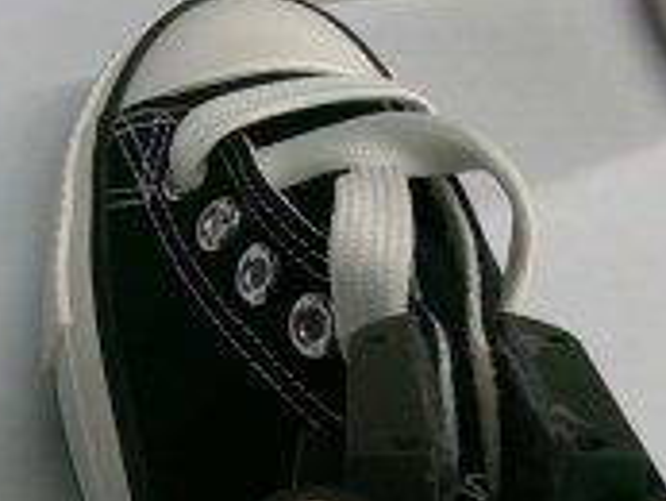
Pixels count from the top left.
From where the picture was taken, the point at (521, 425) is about 0.087 metres away.
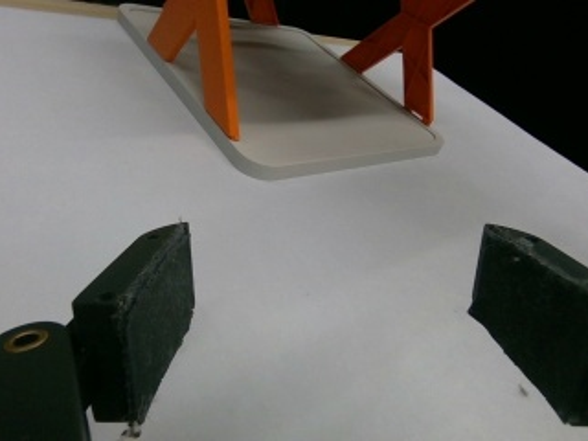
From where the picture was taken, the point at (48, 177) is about 0.201 metres away.
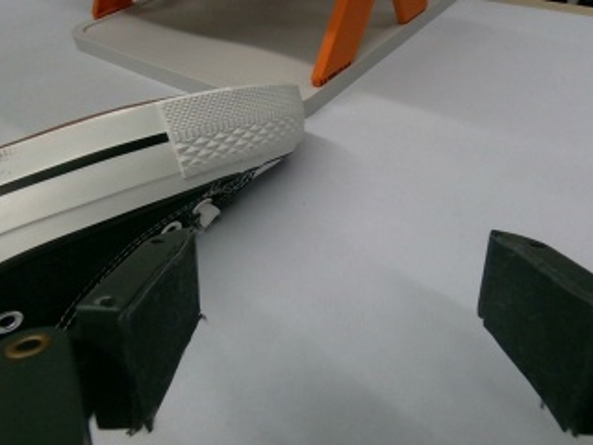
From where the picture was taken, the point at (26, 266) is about 0.118 metres away.
